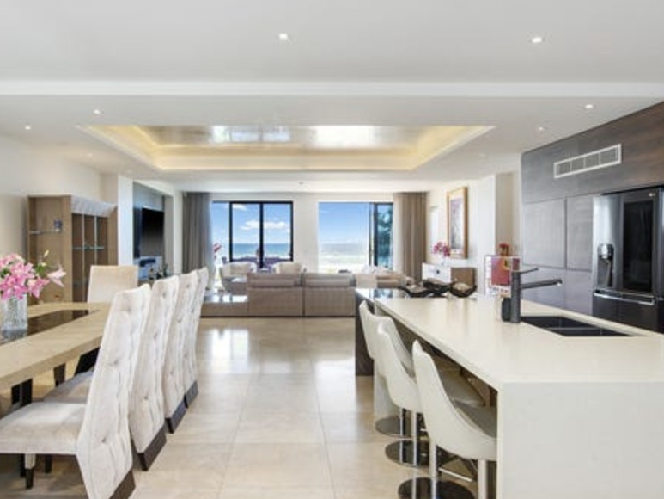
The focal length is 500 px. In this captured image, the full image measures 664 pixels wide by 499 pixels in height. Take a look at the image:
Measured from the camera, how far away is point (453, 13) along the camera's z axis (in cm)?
288

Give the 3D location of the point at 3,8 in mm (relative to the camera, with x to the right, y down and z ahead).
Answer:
(-1814, -1323, 2684)

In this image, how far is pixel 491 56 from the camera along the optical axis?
355 cm

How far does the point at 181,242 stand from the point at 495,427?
1110 cm

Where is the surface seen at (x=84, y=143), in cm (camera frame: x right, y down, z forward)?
(-284, -121, 561)

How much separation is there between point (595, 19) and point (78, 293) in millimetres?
5944

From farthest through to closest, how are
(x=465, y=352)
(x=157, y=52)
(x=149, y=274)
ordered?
(x=149, y=274) → (x=157, y=52) → (x=465, y=352)

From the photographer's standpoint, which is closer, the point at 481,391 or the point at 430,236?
the point at 481,391

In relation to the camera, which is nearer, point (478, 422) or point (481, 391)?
point (478, 422)

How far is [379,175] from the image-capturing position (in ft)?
28.7

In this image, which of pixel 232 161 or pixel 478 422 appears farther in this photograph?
pixel 232 161

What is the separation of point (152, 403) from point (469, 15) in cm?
284

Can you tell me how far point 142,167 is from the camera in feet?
24.2

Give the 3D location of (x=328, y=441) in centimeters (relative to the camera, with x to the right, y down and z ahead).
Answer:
(-3, 122, 318)

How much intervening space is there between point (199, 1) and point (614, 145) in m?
4.02

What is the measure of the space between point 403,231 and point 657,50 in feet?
29.5

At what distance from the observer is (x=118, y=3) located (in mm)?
2672

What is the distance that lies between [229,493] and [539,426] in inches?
63.6

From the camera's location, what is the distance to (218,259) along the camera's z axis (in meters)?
12.6

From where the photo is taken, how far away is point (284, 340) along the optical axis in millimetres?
6415

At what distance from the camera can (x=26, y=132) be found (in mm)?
5161

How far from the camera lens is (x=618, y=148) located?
487 centimetres

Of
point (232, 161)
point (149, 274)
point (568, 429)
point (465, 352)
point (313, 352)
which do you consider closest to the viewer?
point (568, 429)
